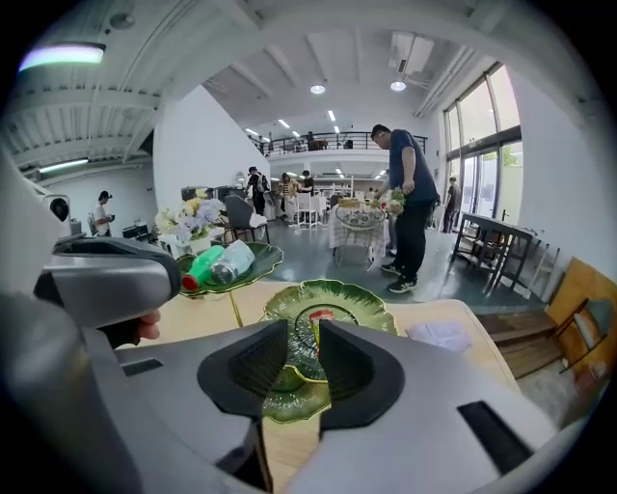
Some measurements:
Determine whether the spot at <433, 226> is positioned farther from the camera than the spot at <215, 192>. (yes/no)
Yes

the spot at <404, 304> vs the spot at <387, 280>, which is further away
The spot at <387, 280>

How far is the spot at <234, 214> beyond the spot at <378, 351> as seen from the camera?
1.65 meters

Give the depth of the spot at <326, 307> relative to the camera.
0.25 meters

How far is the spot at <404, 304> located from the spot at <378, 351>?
0.53 meters

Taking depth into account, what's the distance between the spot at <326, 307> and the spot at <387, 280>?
1.45 meters

